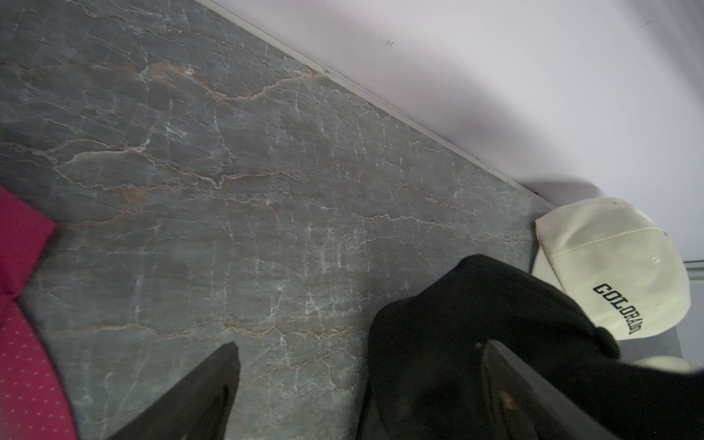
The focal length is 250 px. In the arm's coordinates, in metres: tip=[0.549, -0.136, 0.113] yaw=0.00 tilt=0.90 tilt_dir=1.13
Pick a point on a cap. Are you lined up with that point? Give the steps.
Cap: pixel (607, 257)
Going straight down, the gripper lands at: (293, 333)
Gap right in the picture ≈ 0.342 m
Gap up in the picture ≈ 0.065 m
Picture right, in the arm's axes = (cos(yaw), sin(yaw)) = (cos(0.00), sin(0.00)) = (1.000, 0.000)
Picture up, in the arm's axes = (-sin(yaw), cos(yaw)) = (0.000, 1.000)
Move = gap right · picture right + gap up · picture up = 0.342 · (1.000, 0.000) + 0.065 · (0.000, 1.000) = (0.342, 0.065) m
Goal = tip + move = (0.549, -0.136) + (0.342, 0.065) = (0.891, -0.071) m
Length of the move = √(0.342² + 0.065²) = 0.348 m
Lined up (within 0.02 m)? 0.348 ≥ 0.02, so no
